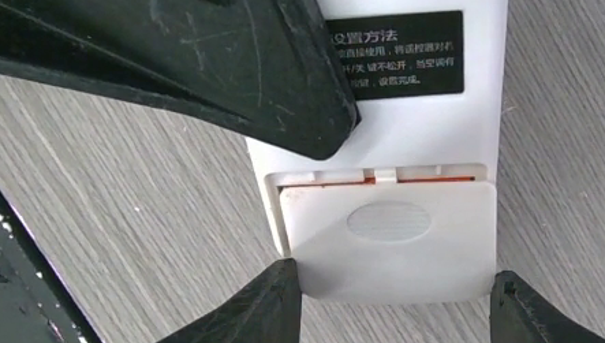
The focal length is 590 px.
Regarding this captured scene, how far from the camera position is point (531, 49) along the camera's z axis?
210mm

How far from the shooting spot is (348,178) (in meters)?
0.129

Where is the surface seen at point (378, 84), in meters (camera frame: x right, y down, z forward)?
(0.015, -0.017, 0.113)

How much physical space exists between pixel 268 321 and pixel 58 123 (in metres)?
0.179

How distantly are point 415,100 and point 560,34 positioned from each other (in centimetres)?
12.3

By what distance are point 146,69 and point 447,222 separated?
6.7 centimetres

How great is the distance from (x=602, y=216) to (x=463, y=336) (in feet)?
0.237

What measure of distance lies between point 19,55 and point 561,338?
96 mm

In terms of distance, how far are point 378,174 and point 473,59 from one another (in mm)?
32

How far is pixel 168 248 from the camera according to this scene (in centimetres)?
25.3

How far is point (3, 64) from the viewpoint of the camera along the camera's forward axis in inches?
3.91

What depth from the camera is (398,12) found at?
104mm

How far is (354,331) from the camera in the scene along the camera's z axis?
0.237 meters

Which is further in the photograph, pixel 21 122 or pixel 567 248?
pixel 21 122

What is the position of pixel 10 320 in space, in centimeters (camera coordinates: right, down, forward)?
(-12.4, 6.5, 27.4)

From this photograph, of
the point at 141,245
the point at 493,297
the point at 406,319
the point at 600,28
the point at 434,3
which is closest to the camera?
the point at 434,3

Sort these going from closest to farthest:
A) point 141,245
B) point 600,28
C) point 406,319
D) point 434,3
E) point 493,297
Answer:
point 434,3, point 493,297, point 600,28, point 406,319, point 141,245

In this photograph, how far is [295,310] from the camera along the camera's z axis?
5.48 inches

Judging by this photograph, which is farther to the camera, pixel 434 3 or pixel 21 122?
pixel 21 122

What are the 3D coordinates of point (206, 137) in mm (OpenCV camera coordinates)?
(-36, -13, 244)

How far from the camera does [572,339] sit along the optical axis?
88mm

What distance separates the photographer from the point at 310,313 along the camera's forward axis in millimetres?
241

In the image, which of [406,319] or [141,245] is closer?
[406,319]
